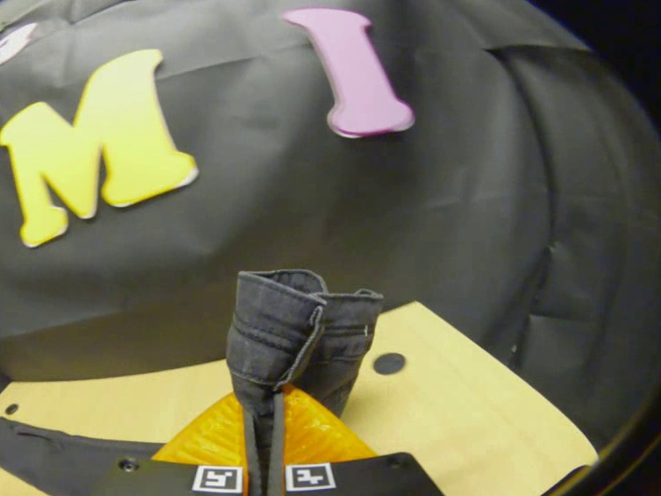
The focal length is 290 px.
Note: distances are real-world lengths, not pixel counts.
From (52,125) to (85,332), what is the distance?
449mm

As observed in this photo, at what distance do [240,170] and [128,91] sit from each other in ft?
0.830

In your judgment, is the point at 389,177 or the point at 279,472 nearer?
the point at 279,472

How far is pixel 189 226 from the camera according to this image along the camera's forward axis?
1.234ft

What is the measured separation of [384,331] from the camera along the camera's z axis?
20.18 inches

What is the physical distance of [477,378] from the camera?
330mm

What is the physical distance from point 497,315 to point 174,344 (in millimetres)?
726

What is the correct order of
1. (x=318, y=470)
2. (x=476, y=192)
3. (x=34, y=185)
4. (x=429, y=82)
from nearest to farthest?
1. (x=318, y=470)
2. (x=34, y=185)
3. (x=429, y=82)
4. (x=476, y=192)

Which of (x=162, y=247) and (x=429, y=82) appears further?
(x=429, y=82)

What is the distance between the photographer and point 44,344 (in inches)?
12.76

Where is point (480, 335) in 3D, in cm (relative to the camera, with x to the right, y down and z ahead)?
(38.5, 22.6, 60.4)

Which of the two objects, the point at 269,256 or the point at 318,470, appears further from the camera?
the point at 269,256

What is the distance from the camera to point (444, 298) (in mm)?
585

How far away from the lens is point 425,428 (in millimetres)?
269

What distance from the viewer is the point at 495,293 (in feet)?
1.927

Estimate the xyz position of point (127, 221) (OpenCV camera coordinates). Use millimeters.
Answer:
(-298, -53, 344)

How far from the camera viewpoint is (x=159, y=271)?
376 millimetres

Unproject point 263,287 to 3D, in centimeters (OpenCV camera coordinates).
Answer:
(-2.8, 1.9, 11.6)

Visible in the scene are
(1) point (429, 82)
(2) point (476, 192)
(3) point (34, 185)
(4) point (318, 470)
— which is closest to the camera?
(4) point (318, 470)

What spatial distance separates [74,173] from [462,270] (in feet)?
2.490

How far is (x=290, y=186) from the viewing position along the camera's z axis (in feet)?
1.350

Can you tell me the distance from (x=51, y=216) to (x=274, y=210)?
0.381 metres

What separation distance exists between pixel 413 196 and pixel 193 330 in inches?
18.85
